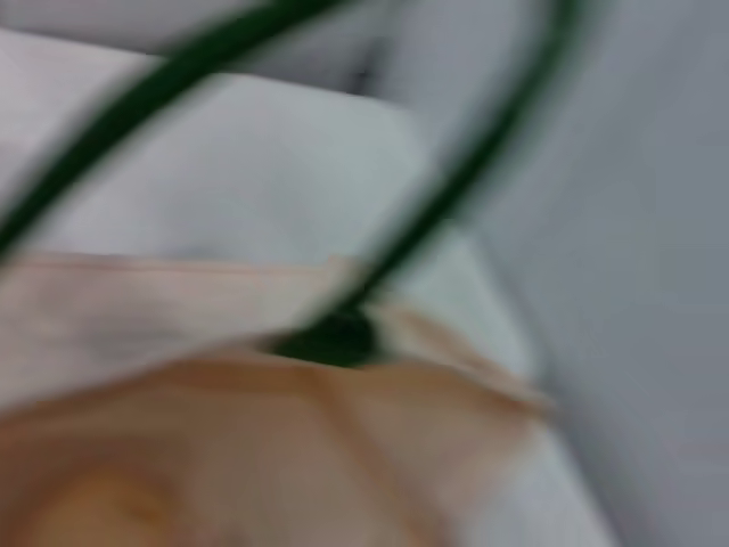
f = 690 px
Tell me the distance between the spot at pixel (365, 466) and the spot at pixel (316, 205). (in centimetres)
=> Best guess: 25 centimetres.
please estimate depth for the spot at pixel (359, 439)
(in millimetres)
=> About 410 millimetres from the camera.
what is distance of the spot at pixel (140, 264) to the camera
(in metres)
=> About 0.45 metres from the camera.
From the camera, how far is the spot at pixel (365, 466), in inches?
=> It's about 16 inches away.
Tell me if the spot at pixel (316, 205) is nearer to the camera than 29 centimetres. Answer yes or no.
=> no
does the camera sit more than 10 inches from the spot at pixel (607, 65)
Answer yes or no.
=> yes
